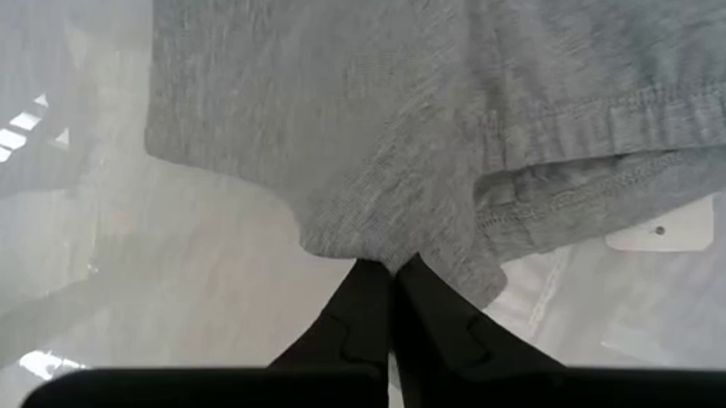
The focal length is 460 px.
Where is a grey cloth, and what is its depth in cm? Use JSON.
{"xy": [487, 94], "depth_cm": 16.4}
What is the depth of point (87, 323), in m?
0.250
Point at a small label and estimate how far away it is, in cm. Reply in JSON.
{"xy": [676, 231], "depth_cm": 17.3}
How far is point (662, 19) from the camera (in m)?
0.150
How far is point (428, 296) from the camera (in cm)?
8.0
